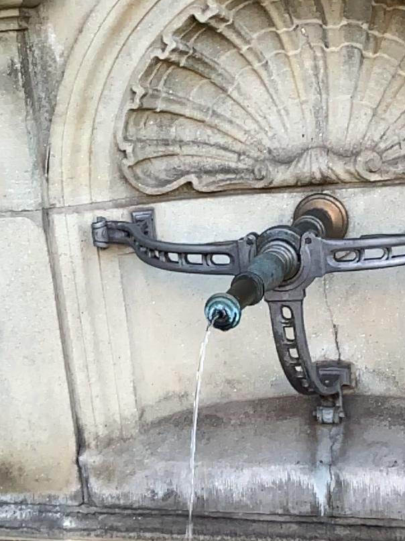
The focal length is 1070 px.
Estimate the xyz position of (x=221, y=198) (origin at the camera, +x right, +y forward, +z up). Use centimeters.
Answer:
(3, 186, 12)

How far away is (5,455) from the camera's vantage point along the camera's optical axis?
198 cm

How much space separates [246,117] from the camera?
1.84 m

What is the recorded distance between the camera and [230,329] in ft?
6.32

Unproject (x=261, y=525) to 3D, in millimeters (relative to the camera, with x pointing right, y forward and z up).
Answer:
(103, 1849, -447)

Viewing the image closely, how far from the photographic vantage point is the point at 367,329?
6.06 feet

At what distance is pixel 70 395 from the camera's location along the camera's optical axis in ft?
6.32

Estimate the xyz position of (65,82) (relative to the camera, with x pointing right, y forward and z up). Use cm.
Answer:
(-23, 179, 31)

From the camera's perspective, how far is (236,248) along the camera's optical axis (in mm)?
1678

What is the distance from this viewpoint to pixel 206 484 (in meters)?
1.87

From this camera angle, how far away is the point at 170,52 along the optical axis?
1776 millimetres

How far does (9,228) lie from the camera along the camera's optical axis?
1873 mm
